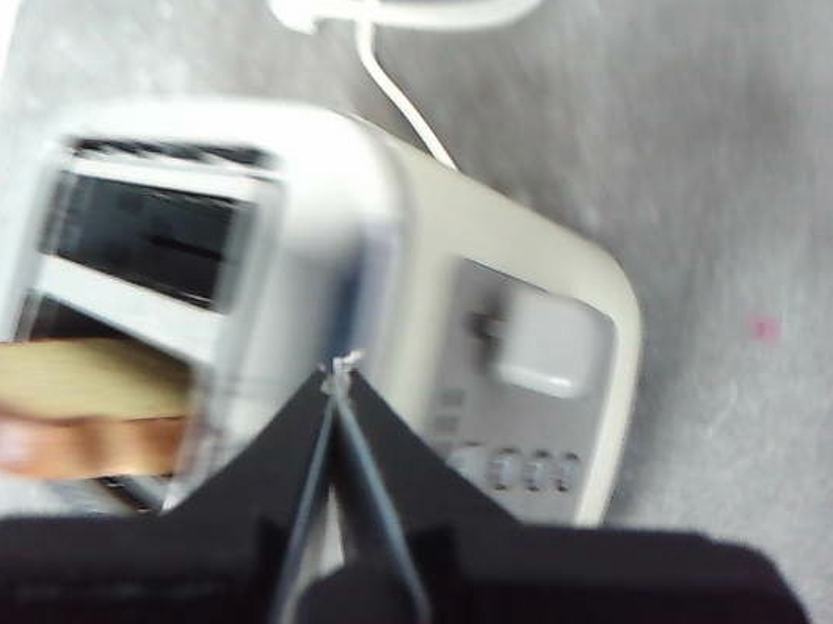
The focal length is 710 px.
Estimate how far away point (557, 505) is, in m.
0.242
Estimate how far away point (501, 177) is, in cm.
37.0
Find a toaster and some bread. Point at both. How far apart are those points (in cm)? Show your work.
Toaster: at (264, 240), depth ~ 19.9 cm
Bread: at (47, 408), depth ~ 21.0 cm
Offset in the image plane ~ 8.2 cm
Depth offset = 21.0 - 19.9 = 1.1 cm
Total distance = sqrt(offset in the image plane**2 + depth offset**2) = sqrt(8.2**2 + 1.1**2) = 8.3 cm
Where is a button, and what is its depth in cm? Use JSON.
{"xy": [504, 468], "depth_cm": 21.6}
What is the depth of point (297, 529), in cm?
8.1
